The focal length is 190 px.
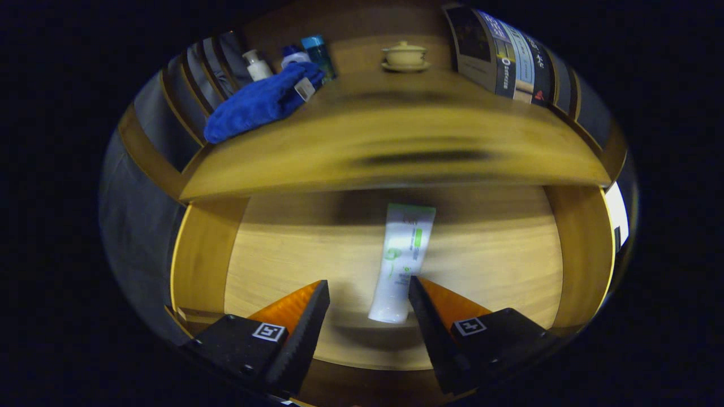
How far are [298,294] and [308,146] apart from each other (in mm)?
123

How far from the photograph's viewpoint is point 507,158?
86 mm

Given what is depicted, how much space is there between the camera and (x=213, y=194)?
12.9cm

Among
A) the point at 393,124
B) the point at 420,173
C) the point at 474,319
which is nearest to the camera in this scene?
the point at 474,319

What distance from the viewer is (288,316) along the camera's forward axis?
8.1 centimetres

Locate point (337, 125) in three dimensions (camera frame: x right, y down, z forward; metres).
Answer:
(-0.024, -0.079, 0.134)

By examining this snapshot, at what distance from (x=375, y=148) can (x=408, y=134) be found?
2.7 cm

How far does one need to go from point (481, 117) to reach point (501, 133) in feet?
0.090

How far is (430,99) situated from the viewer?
14.0 centimetres

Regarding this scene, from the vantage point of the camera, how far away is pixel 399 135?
112mm

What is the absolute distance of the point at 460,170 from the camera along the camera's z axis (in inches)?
3.47

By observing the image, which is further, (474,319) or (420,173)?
(420,173)

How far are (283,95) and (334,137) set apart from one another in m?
0.115

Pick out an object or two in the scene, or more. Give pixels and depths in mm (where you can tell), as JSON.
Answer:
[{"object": "pulled-out drawer", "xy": [204, 255]}, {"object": "saucer", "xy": [406, 69]}, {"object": "countertop", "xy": [362, 153], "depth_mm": 109}, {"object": "blue towel", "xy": [258, 101], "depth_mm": 142}]

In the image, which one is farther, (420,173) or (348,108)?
(348,108)

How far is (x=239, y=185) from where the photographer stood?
12.2 cm

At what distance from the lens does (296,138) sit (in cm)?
13.7

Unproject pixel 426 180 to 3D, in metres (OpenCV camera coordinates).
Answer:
(0.031, -0.018, 0.092)
